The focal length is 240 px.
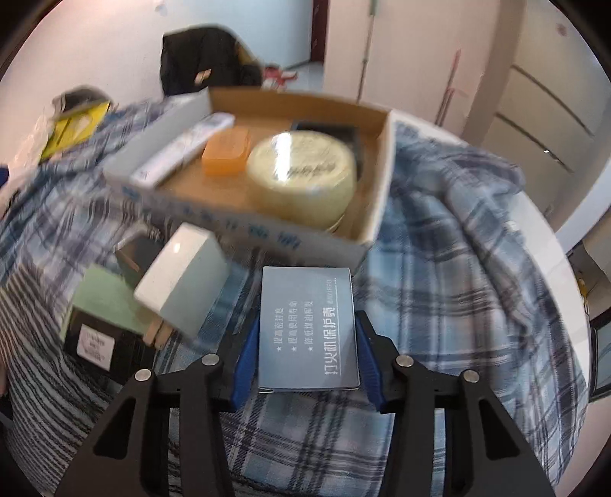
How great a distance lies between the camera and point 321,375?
95 millimetres

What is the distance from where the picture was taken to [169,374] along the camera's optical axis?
2.70 inches

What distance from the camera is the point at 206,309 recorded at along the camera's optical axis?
126mm

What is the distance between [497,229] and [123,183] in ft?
1.02

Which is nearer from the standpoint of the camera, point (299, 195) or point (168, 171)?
point (299, 195)

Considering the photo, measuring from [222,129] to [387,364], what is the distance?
258 mm

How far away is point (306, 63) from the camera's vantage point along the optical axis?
3.05m

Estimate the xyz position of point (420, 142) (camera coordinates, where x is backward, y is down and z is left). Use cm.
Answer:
(-21.8, -12.7, -13.0)

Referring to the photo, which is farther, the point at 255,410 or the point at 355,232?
the point at 355,232

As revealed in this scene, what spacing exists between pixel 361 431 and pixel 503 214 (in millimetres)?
223

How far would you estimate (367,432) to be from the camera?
0.10 meters

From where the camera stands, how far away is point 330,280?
12.3cm

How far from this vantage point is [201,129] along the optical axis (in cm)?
21.4

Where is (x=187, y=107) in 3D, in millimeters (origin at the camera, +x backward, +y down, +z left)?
(-221, -183, 144)

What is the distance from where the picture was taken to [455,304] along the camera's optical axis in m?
0.14

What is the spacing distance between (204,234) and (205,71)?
55.77 inches

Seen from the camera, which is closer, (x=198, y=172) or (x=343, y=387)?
(x=343, y=387)

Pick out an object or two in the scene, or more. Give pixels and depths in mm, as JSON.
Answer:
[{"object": "cardboard box", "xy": [244, 229], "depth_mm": 140}, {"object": "flat grey-blue packet", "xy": [307, 325], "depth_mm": 106}, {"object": "white block", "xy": [183, 283], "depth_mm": 98}]
